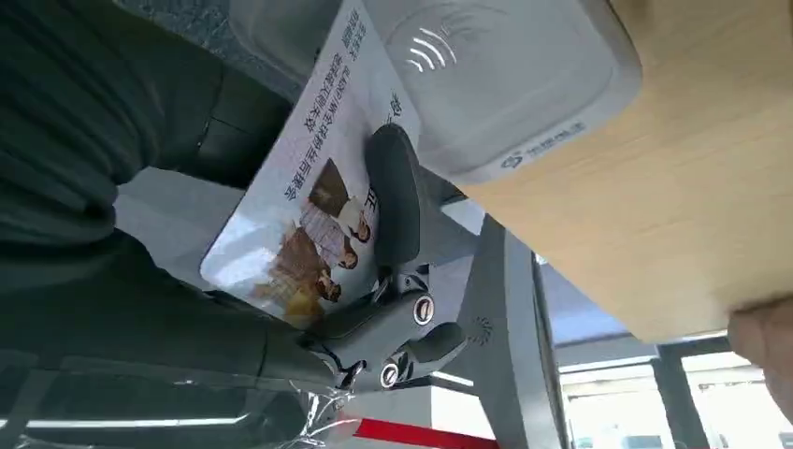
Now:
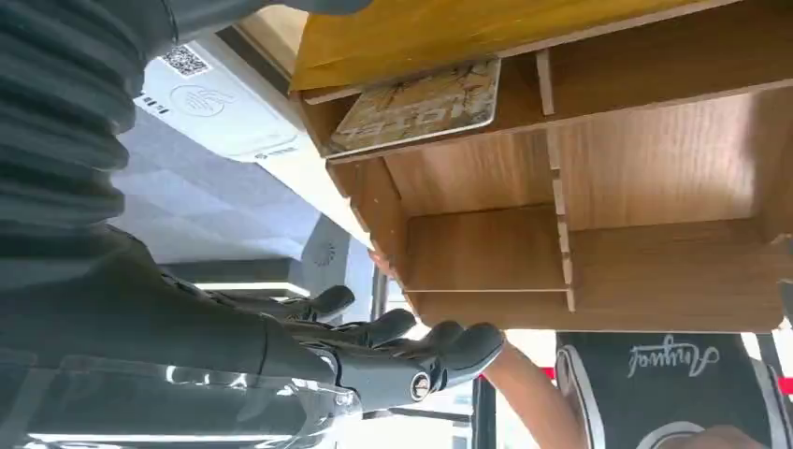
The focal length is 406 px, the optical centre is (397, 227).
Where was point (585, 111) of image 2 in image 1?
out of view
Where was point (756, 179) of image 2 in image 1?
out of view
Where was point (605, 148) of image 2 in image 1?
out of view
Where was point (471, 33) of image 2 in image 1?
out of view
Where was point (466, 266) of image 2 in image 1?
out of view
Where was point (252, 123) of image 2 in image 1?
[531, 73]
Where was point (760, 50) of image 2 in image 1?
out of view
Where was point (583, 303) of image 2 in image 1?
out of view
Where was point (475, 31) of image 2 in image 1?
out of view
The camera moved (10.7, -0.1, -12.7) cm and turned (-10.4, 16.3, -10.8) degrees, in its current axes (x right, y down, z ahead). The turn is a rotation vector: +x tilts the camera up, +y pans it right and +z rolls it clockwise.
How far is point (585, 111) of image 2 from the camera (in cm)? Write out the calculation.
In image 1: out of view, so can't triangulate
Estimated depth ≈ 14.2 cm
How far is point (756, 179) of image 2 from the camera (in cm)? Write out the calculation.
In image 1: out of view, so can't triangulate
Estimated depth ≈ 19.5 cm
